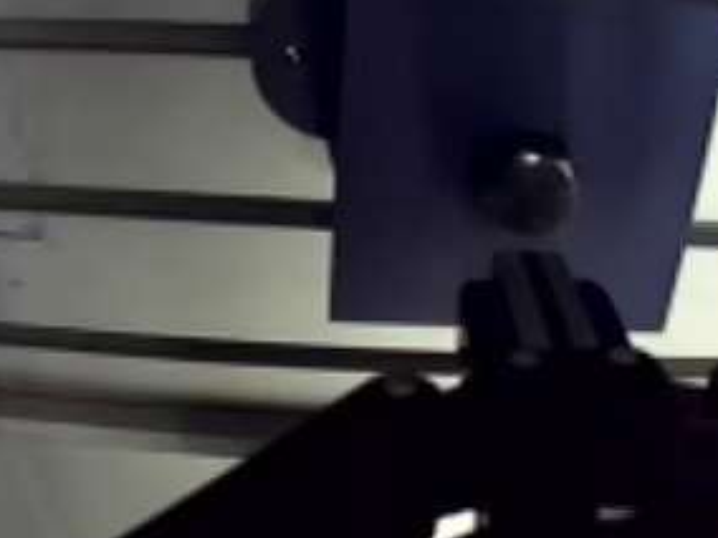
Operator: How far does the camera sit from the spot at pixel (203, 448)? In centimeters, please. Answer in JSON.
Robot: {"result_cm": 30.6}
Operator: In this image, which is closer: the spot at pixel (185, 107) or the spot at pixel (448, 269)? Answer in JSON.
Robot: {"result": "spot at pixel (448, 269)"}
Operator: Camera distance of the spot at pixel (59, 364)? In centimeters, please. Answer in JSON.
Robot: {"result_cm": 30.3}
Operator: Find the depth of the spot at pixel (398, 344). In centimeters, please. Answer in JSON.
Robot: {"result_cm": 29.7}
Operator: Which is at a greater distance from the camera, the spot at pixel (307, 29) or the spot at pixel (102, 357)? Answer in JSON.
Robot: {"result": "spot at pixel (102, 357)"}
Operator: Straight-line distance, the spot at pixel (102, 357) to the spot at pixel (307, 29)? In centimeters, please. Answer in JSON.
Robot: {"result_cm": 13.0}
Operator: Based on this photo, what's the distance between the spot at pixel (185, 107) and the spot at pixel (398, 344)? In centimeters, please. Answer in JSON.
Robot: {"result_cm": 9.8}
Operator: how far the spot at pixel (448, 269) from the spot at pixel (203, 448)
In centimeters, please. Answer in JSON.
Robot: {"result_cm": 14.0}
